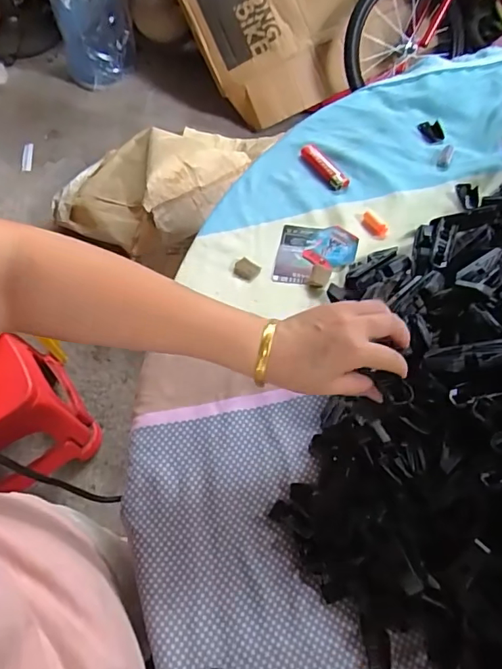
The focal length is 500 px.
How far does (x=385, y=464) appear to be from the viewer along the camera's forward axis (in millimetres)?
430

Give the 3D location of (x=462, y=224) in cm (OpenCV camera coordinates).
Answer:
(24.3, -12.7, 57.4)

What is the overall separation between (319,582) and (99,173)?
152.2 cm

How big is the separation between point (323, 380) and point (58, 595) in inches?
9.22

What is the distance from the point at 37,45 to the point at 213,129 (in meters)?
1.020

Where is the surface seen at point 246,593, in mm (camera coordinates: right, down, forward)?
(-4, 213, 411)

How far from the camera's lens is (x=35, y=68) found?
230.9 centimetres

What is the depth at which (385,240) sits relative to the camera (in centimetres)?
58.3

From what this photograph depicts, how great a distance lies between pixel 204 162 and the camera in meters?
1.407

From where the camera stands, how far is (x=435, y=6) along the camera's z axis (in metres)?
1.890

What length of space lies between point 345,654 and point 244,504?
13.8cm

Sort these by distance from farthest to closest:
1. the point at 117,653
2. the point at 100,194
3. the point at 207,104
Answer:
the point at 207,104 > the point at 100,194 > the point at 117,653

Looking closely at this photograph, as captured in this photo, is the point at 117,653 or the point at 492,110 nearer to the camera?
the point at 117,653

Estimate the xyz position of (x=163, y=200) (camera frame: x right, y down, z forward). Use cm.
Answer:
(-22.8, -35.0, 130.7)

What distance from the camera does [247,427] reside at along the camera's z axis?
0.477 metres

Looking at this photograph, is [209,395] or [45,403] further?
[45,403]

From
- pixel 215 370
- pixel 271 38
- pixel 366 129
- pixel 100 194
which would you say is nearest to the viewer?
pixel 215 370

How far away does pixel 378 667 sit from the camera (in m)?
0.383

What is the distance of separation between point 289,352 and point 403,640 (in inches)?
9.54

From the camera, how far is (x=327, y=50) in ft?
6.226

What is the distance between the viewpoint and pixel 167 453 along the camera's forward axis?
1.531ft

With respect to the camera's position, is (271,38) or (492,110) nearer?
(492,110)

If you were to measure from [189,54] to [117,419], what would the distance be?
1803 mm
